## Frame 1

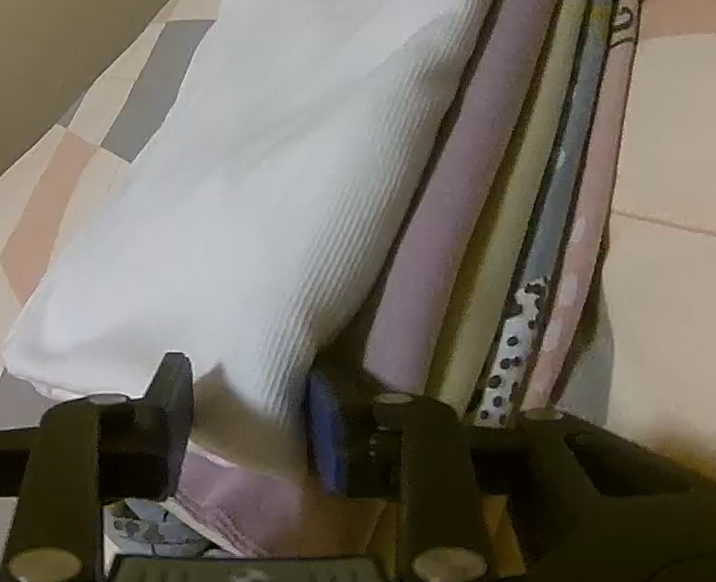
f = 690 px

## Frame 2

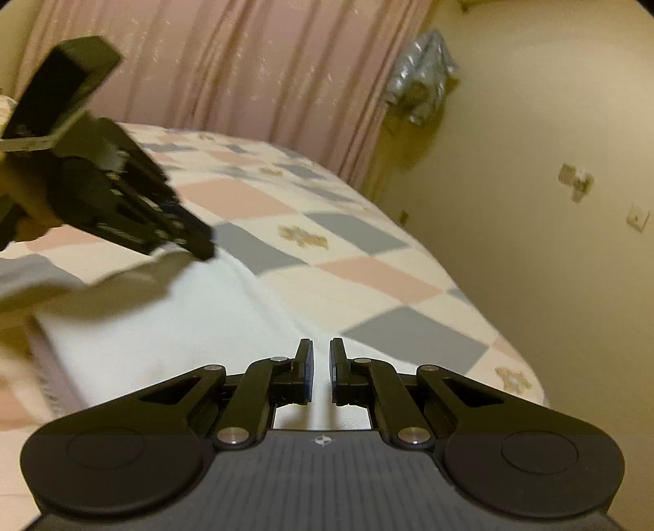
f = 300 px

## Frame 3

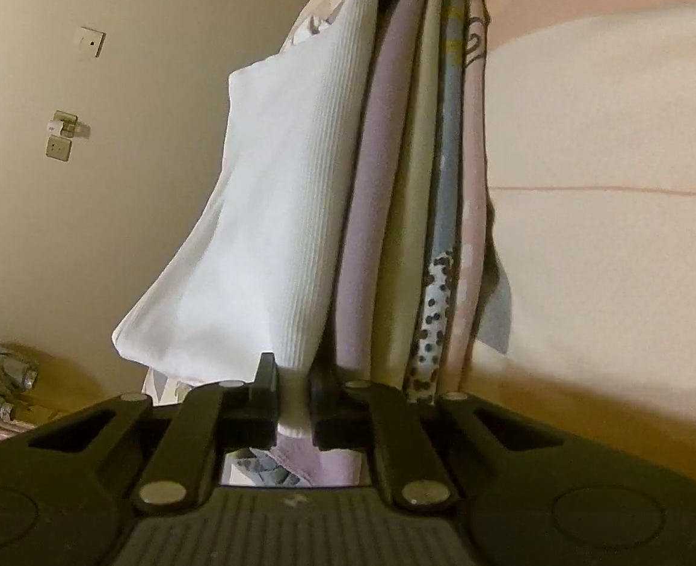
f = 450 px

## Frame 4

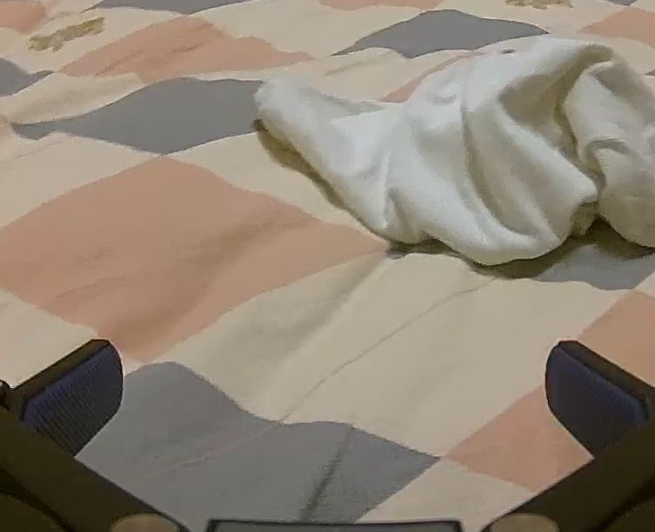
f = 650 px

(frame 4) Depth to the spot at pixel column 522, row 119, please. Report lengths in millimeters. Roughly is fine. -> 323 millimeters.
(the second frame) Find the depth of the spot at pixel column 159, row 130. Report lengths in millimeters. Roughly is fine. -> 1061 millimeters.
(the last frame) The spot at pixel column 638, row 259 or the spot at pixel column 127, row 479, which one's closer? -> The spot at pixel column 127, row 479.
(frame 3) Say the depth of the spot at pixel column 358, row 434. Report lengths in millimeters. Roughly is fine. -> 97 millimeters.
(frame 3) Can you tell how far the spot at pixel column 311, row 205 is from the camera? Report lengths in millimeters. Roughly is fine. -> 130 millimeters.
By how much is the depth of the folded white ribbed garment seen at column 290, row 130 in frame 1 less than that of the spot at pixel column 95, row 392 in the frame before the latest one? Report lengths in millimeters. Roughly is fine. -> 1734 millimeters.
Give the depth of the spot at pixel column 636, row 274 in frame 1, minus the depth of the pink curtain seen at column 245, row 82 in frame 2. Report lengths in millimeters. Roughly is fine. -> -1347 millimeters.
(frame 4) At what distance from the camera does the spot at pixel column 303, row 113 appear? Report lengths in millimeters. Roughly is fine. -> 375 millimeters.
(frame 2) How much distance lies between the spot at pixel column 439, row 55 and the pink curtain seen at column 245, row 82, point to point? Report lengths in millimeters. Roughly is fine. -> 1255 millimeters.
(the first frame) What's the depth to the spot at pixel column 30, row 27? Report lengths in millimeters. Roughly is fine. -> 1348 millimeters.
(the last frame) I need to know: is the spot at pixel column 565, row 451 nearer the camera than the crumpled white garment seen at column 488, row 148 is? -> Yes.
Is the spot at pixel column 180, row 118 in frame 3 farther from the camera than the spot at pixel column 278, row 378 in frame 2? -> Yes.
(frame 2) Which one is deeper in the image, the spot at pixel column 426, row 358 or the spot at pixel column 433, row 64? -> The spot at pixel column 433, row 64.
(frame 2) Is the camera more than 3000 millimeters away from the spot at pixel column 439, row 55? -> No.
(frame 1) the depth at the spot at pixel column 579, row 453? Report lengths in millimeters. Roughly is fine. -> 93 millimeters.
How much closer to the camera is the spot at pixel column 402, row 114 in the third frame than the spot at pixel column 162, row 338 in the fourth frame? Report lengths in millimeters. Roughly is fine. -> 141 millimeters.
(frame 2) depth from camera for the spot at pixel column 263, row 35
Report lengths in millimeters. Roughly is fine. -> 1361 millimeters.
